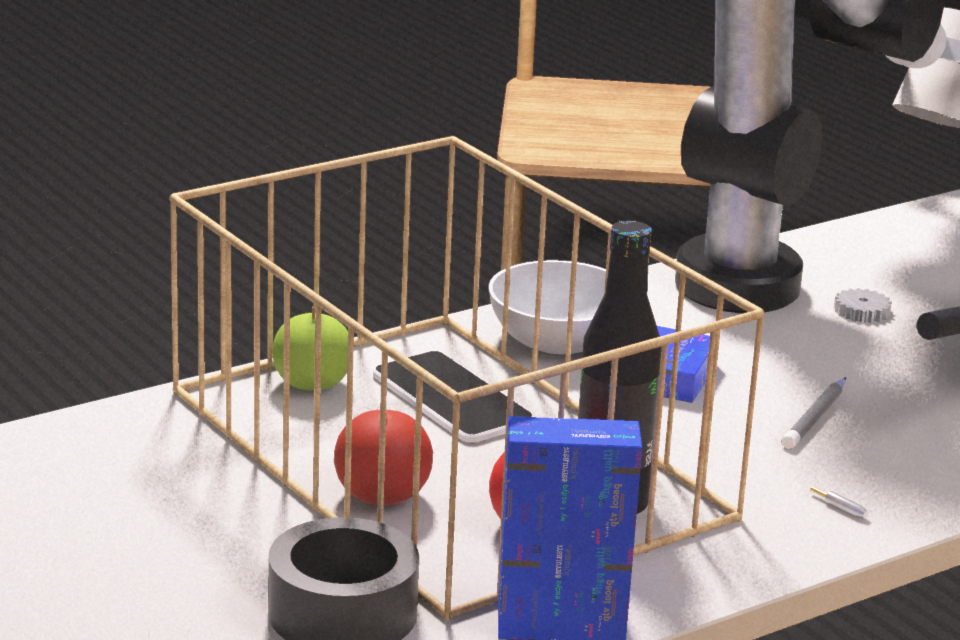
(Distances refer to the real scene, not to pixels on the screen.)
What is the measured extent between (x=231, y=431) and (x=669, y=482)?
1.169 feet

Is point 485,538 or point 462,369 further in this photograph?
point 462,369

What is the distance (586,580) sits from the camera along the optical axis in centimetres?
161.5

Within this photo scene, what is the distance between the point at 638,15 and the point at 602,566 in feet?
14.698

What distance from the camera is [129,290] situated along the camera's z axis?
14.189 feet

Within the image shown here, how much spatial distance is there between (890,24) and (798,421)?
0.454 m

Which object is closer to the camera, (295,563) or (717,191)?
(295,563)

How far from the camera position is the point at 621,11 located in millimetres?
5999

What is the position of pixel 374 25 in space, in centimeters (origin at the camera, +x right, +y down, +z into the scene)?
(-26.4, -73.7, 580.7)

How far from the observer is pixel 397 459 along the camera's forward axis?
1760mm

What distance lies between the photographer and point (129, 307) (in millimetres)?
4258

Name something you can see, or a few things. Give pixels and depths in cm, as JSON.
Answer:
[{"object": "bowl", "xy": [550, 303], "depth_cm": 211.4}, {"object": "plug", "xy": [842, 503], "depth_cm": 181.8}]

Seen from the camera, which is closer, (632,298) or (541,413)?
(632,298)

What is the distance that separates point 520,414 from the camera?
1.929 meters

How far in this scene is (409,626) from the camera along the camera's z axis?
64.42 inches

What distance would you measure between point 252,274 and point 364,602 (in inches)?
112.40

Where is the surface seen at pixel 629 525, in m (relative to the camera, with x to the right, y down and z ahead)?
(0.103, 0.141, 1.596)

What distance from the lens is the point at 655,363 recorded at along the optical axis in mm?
1755
